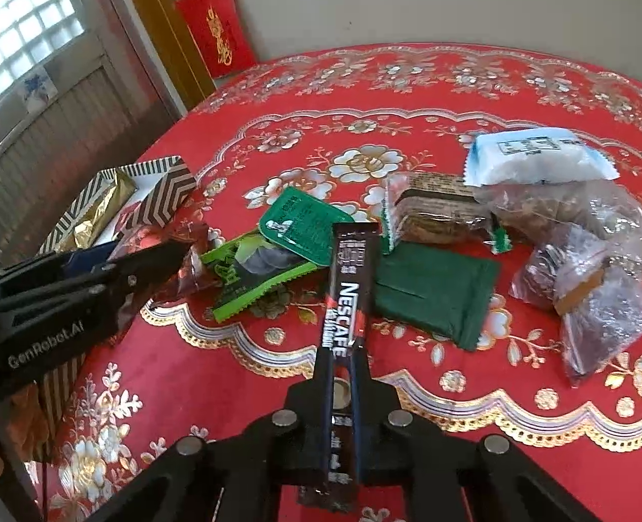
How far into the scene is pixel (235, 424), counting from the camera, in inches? The camera is separated from pixel (235, 424) by 5.7 in.
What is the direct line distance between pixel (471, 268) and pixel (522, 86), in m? Pixel (522, 86) lies at a distance from pixel (471, 268) of about 0.303 m.
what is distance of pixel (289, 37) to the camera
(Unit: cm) Pixel (289, 37) has a depth from the camera of 53.9 cm.
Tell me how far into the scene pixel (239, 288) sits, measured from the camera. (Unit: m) The distance between the lens and pixel (239, 288) is 0.166 m.
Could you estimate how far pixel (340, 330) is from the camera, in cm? In camera coordinates, pixel (340, 330) has a depth of 14.0 cm.
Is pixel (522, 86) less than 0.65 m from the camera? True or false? True
